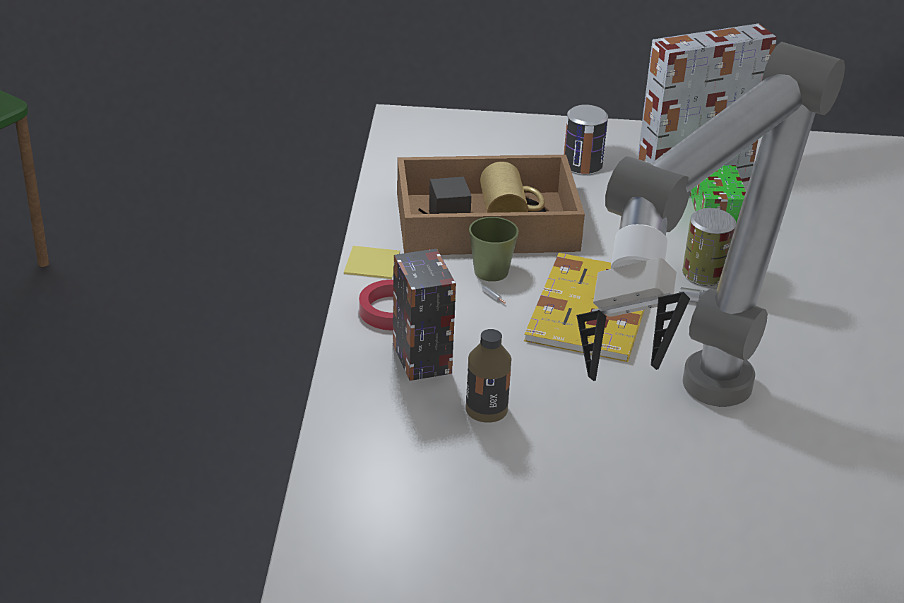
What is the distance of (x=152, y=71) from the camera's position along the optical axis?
464.3 centimetres

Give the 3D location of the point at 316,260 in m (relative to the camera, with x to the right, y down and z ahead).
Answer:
(-0.356, -0.107, 3.788)

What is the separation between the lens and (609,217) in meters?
2.534

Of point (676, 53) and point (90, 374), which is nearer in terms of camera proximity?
point (676, 53)

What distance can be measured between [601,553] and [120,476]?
1.527 m

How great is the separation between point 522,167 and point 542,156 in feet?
0.132

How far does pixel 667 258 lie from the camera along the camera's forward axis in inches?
95.74

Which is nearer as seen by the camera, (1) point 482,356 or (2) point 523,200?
(1) point 482,356

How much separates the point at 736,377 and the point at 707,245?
0.287 metres

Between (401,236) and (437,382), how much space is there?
400mm

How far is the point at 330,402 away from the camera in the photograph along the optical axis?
6.864 feet

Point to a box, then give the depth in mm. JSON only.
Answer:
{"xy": [449, 195], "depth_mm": 2432}

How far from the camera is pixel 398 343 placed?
2169mm

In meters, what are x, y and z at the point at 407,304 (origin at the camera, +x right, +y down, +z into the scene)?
(-0.064, 0.005, 2.076)

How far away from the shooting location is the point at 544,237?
2.416 metres

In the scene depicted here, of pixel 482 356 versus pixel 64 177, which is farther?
pixel 64 177

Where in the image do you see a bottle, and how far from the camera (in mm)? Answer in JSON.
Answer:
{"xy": [488, 378], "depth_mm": 2021}

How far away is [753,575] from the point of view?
1.840 metres

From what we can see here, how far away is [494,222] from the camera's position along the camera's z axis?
2368mm
